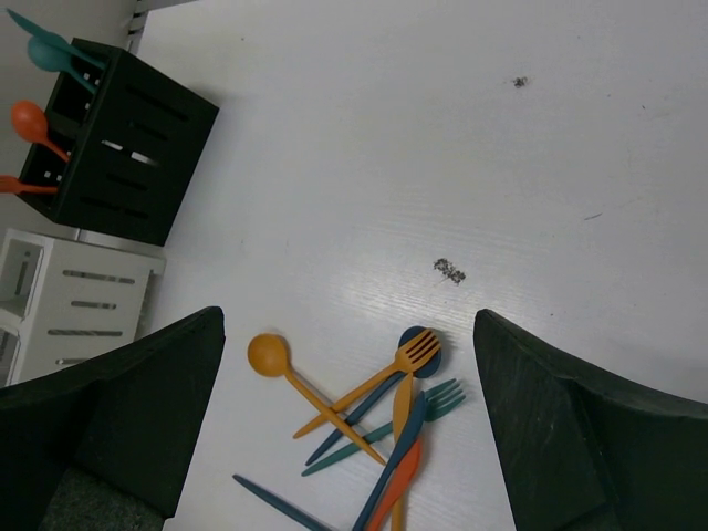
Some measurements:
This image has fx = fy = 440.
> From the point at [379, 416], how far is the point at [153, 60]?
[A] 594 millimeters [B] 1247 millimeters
[A]
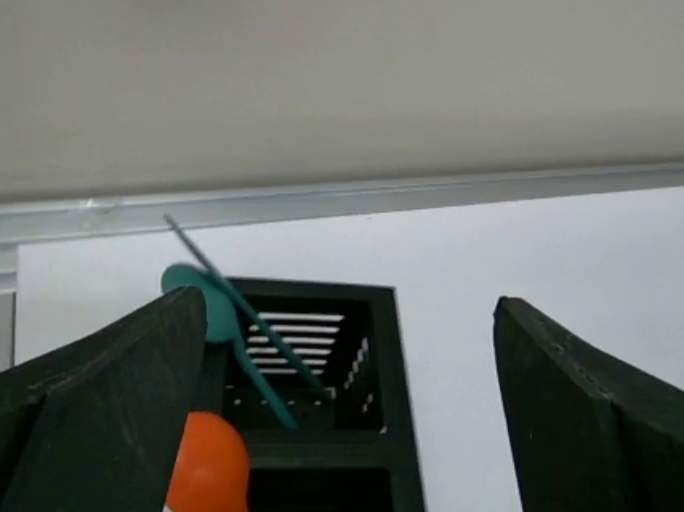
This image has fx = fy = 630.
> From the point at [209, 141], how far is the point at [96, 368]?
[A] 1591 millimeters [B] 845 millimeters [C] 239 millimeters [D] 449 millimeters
[D]
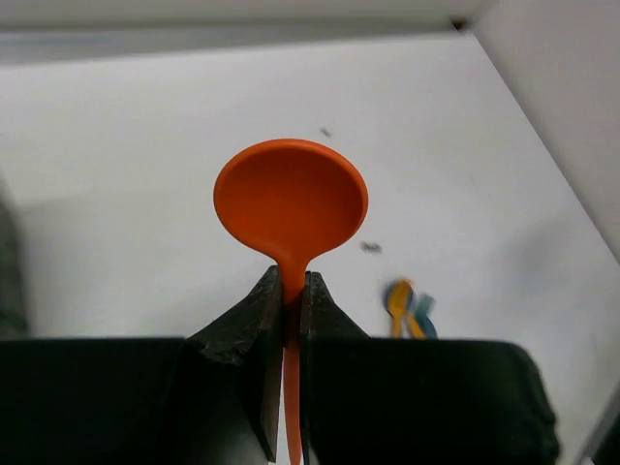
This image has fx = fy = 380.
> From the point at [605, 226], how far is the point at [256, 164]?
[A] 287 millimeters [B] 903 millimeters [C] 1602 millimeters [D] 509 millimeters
[B]
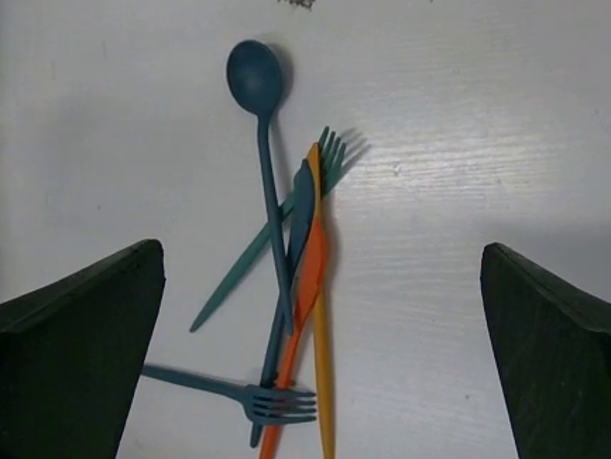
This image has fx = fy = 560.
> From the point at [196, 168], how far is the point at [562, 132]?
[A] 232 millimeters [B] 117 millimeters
[A]
